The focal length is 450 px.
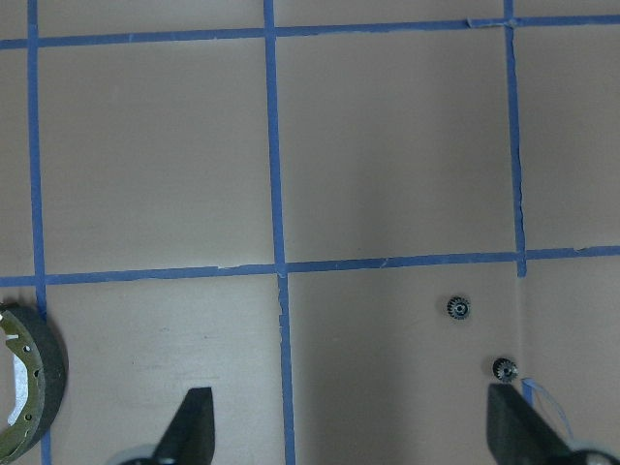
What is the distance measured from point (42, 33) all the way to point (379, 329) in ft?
1.50

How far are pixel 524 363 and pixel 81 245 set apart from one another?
18.14 inches

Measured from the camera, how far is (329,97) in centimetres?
45.7

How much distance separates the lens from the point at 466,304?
0.45 meters

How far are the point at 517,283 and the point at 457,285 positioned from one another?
2.40 inches

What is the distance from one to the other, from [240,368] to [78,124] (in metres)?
0.29

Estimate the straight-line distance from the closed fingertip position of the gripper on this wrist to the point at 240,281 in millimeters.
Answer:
303

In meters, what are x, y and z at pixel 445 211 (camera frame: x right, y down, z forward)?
(0.134, -0.023, 0.456)

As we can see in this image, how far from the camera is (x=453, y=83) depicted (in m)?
0.46

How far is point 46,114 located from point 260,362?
0.33m

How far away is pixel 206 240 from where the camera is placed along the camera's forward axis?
1.483ft

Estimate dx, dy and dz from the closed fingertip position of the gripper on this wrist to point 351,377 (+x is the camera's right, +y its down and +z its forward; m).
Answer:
(0.026, 0.086, 0.290)

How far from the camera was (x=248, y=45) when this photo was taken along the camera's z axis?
457 millimetres

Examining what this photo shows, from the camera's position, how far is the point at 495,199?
456 mm

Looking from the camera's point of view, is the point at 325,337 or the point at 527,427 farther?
the point at 325,337

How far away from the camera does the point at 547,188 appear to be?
1.500 ft

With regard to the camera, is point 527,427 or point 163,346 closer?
point 527,427

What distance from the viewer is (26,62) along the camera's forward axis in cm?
45.4

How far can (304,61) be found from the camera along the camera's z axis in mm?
458

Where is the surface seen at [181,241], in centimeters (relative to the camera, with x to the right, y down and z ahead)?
(-13.2, 0.7, 45.2)

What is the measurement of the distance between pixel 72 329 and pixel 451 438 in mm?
395

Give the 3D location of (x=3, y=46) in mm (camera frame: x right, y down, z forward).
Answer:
(-314, -191, 454)

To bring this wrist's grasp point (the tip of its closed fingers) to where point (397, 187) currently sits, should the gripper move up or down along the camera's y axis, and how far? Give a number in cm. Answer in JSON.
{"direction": "up", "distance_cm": 10.5}

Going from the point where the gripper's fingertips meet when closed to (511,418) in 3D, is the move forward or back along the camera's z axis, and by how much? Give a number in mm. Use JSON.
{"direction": "back", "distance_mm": 33}
